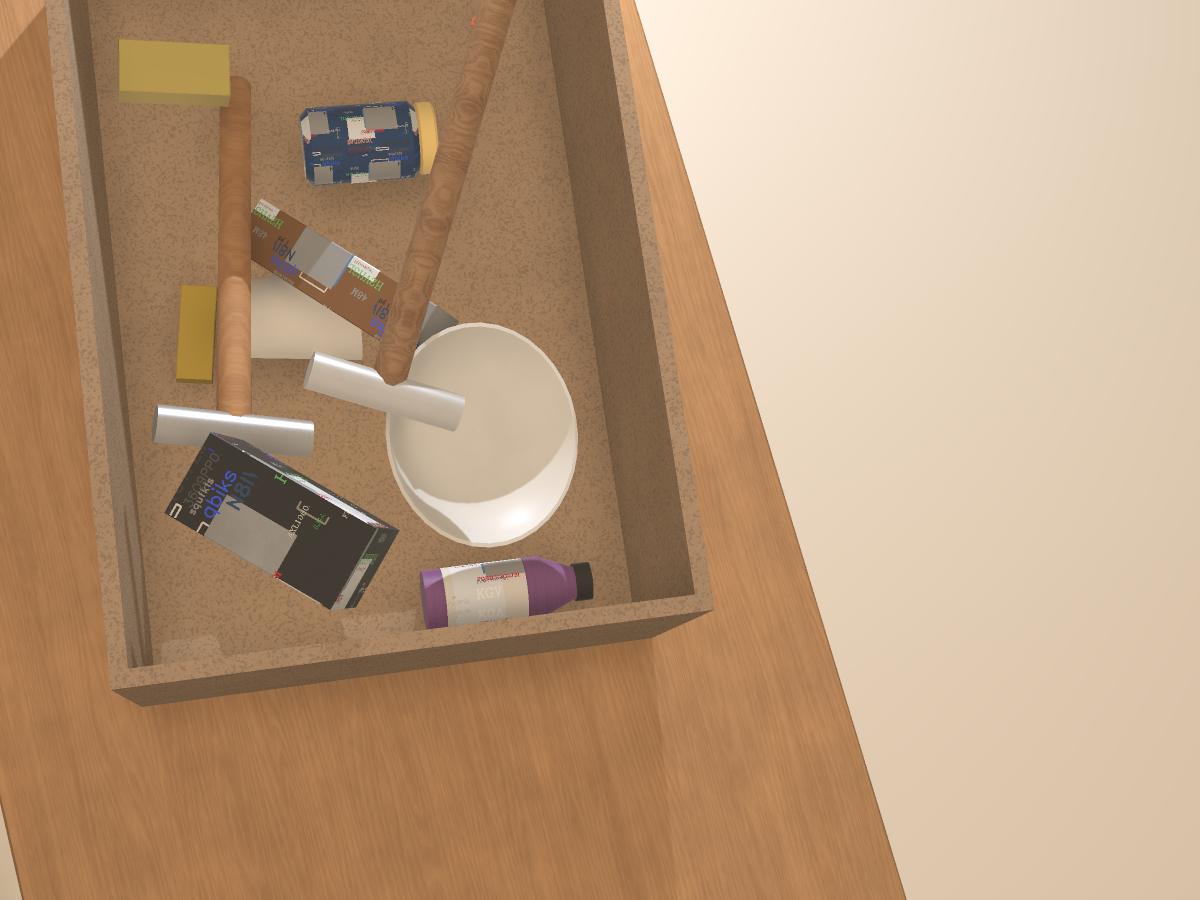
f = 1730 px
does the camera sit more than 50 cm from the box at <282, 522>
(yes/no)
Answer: Yes.
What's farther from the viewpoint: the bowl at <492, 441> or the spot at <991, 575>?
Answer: spot at <991, 575>
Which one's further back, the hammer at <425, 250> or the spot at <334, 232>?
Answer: spot at <334, 232>
